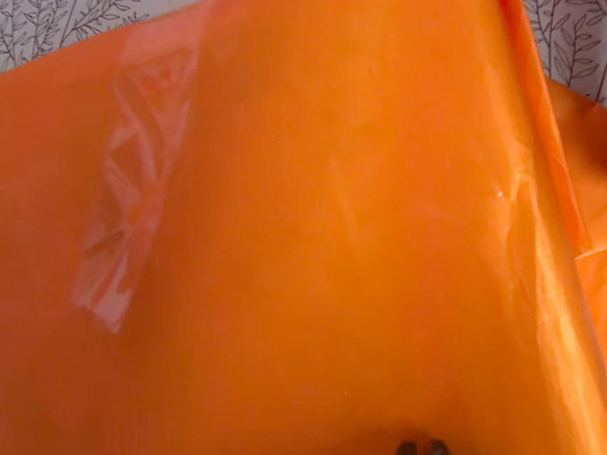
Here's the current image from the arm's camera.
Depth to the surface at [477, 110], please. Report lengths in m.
Approximately 0.087 m.
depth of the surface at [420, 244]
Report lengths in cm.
Its depth is about 9.6 cm.
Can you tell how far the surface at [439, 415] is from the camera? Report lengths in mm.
The camera is 96 mm from the surface at [439, 415].
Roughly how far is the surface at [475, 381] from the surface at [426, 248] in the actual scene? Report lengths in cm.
That's roughly 2.6 cm.
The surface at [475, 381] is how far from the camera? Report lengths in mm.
Maybe 90 mm.
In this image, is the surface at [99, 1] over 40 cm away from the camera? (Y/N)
N
